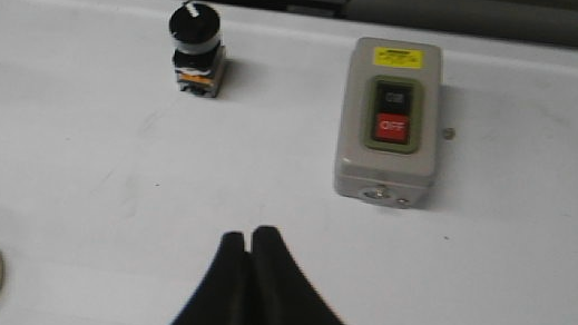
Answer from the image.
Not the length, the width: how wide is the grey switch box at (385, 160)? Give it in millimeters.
I'd estimate 58 millimeters.
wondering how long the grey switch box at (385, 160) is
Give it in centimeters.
My estimate is 10.9 centimeters.
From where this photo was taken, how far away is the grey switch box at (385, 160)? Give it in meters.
Its depth is about 0.326 meters.
